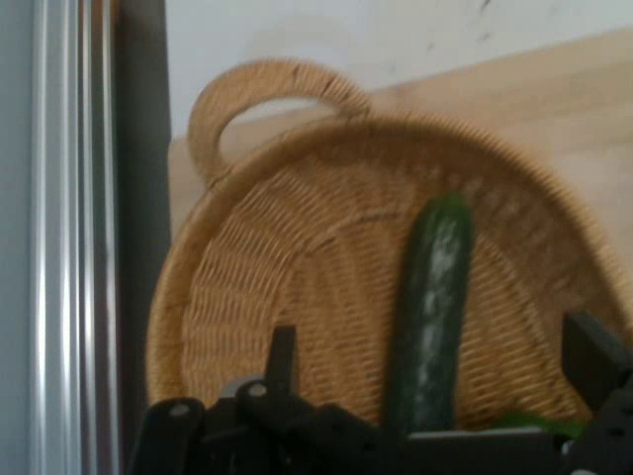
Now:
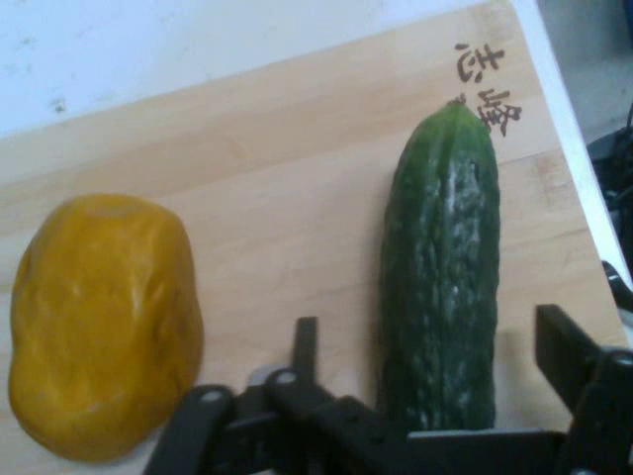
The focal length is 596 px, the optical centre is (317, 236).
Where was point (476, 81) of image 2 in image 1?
out of view
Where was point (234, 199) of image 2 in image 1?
out of view
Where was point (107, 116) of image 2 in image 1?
out of view
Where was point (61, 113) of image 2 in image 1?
out of view
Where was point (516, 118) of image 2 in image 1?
out of view
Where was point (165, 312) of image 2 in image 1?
out of view
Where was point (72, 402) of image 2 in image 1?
out of view
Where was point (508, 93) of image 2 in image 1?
out of view
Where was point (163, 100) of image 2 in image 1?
out of view
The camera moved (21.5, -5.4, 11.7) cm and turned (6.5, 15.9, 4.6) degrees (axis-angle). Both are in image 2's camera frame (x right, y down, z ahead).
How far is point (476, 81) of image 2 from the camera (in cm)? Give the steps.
Same point in image 1: out of view, so can't triangulate
Depth by eye: about 25.2 cm
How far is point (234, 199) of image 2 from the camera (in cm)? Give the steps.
Same point in image 1: out of view, so can't triangulate
Depth by eye: about 25.4 cm
